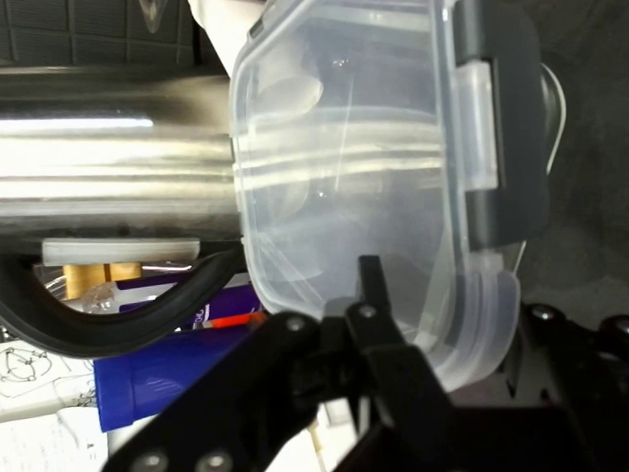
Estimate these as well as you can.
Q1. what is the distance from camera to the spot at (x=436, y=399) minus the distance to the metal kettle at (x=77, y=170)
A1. I'd say -0.250 m.

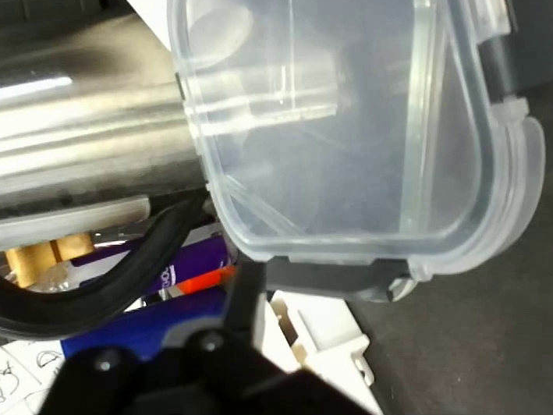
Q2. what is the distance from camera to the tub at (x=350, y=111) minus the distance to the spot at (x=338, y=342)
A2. I'd say -0.132 m.

